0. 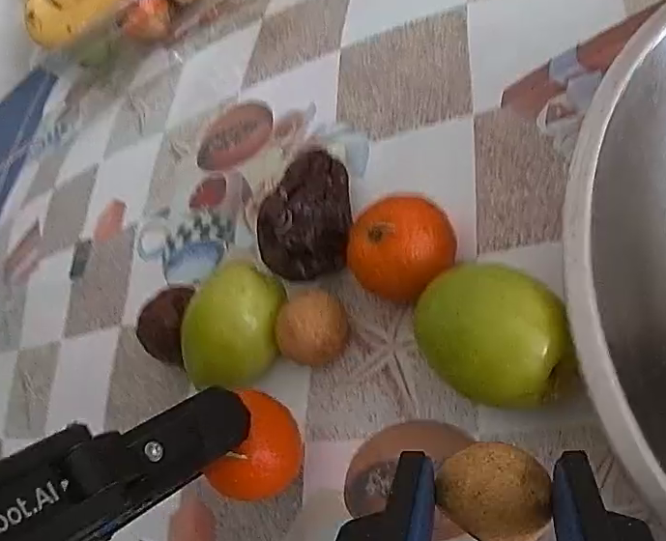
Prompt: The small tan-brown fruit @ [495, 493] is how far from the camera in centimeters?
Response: 11.6 centimetres

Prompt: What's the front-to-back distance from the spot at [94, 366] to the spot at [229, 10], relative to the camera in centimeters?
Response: 8.1 centimetres

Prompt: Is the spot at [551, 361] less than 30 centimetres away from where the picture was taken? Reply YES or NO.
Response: YES

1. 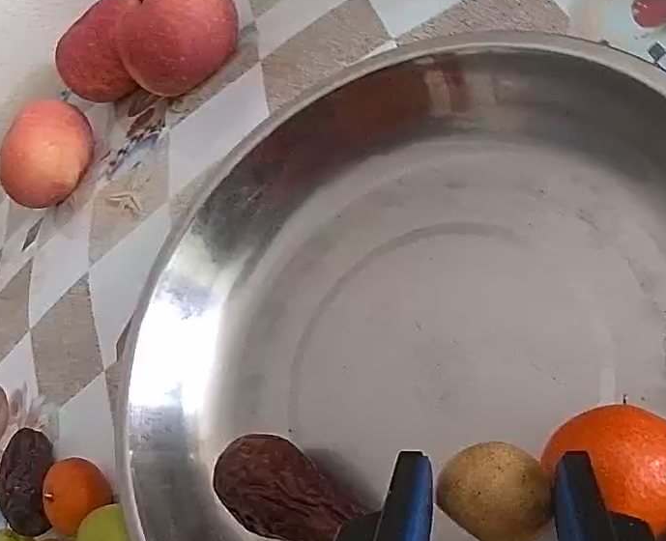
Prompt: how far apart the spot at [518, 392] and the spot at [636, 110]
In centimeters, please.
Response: 9.7 centimetres

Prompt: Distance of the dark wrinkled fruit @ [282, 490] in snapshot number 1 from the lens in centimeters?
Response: 17.5 centimetres

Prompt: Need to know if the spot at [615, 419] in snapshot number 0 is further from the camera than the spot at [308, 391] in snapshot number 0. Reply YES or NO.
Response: NO

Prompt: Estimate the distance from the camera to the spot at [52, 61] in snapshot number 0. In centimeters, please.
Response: 47.4 centimetres

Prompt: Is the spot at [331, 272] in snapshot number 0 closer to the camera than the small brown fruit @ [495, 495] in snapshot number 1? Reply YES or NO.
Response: NO

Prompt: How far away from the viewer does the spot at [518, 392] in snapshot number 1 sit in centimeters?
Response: 17.4 centimetres

